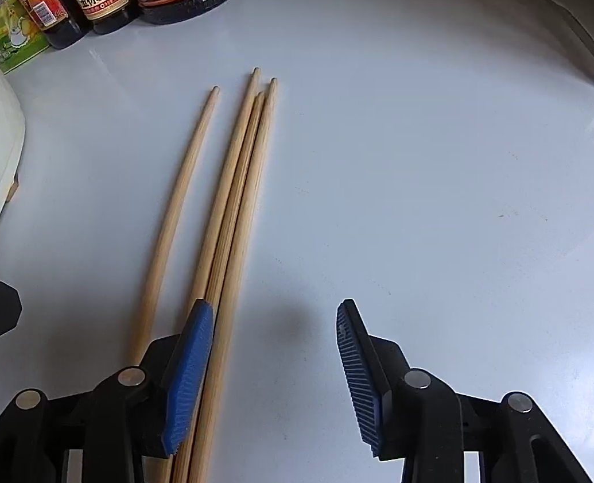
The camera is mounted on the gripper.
Tell me whether the white tabletop at (x=445, y=160) is closer to the camera than point (x=181, y=380).
=> Nope.
what depth is point (x=415, y=189) at
No need to be exact.
=> 159 mm.
Find out if point (x=434, y=118) is farther than 250 mm from the camera
=> Nope.
is point (x=173, y=45) nearer to camera compared to point (x=190, y=450)
=> Nope.
From the viewpoint of this shot, is point (x=218, y=401) under 300 mm away?
=> Yep.
Please report the distance between the lens and point (x=125, y=408). No need to be exact.
=> 65 mm.
Find the distance between point (x=125, y=408) and the white tabletop at (x=445, y=160). No need to be exact.
=> 168 mm.
Tell me how far it is between point (x=218, y=401) and point (x=415, y=189). No need to be exact.
=> 128 mm.
